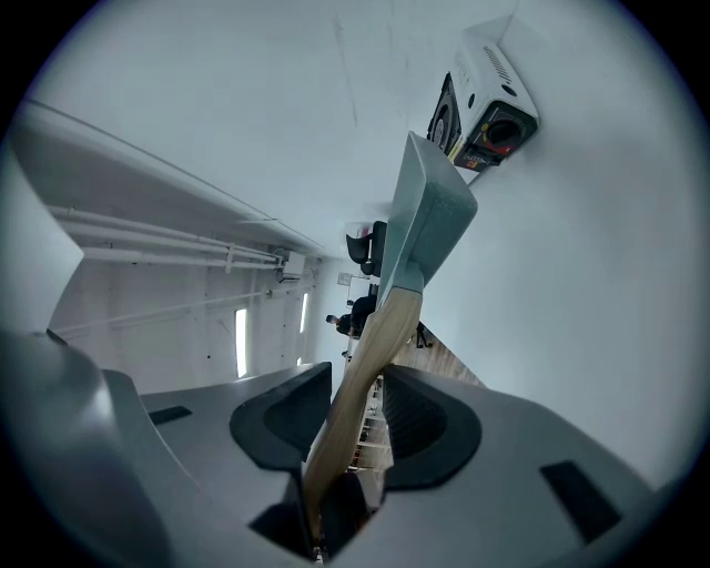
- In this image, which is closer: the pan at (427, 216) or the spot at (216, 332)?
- The pan at (427, 216) is closer to the camera.
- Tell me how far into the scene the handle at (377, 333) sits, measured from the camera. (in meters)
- I'd say 0.100 meters.
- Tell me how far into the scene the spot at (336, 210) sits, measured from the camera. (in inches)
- 52.3 inches from the camera.
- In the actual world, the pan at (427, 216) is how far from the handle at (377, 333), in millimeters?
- About 73 millimeters, straight-line.
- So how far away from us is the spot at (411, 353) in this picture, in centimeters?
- Depth: 309.6 centimeters.
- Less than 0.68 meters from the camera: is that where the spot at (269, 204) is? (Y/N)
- N.
